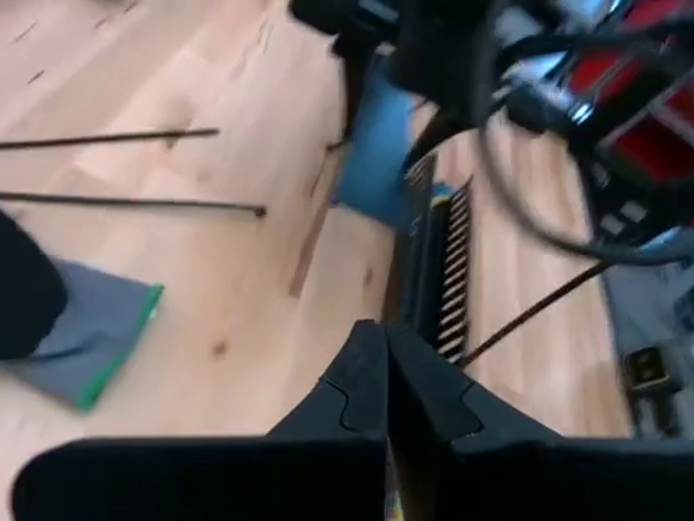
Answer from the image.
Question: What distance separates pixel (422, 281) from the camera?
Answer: 37.6 centimeters

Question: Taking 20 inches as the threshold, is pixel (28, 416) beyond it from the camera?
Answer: no

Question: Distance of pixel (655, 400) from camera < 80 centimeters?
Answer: yes

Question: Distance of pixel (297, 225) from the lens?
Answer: 36.8 centimeters

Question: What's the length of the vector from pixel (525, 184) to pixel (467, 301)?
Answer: 30.3 centimeters

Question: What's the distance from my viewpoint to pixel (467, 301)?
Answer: 36.7 centimeters

